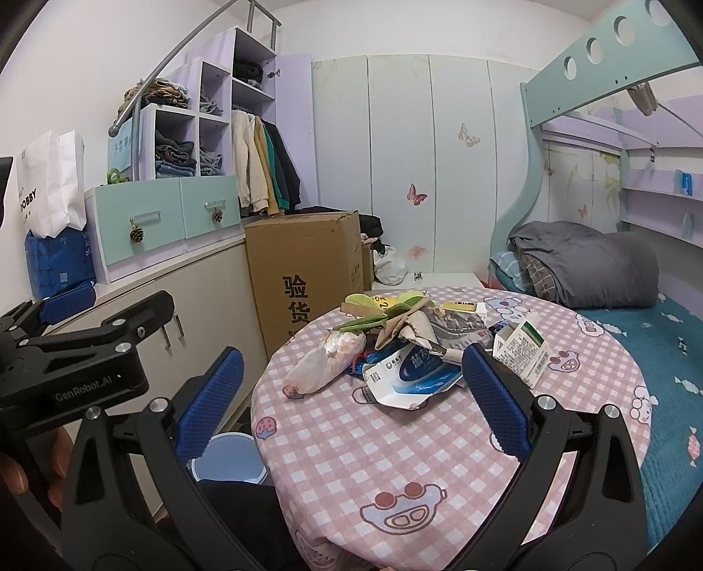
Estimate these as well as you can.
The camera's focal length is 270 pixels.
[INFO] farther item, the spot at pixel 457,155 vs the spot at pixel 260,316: The spot at pixel 457,155
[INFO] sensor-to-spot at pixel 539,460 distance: 0.04 m
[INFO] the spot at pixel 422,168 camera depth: 1.53 m
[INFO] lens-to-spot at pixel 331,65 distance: 1.42 m
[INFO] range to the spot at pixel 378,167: 1.58 m
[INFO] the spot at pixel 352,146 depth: 1.57 m
